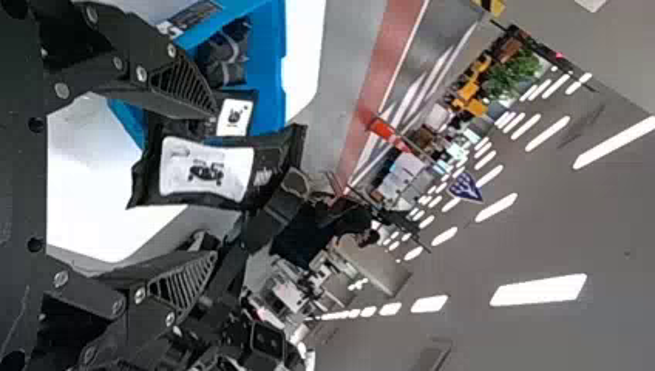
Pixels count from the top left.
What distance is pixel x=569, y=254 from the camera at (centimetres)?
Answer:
around 329.8 cm
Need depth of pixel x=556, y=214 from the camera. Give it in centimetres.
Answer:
around 406.2 cm
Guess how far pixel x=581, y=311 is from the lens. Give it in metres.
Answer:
around 2.638 m
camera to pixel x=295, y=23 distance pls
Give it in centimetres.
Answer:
around 59.4 cm
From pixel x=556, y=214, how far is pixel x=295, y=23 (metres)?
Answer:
around 4.545 m
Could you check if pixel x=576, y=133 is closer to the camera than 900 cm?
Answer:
yes
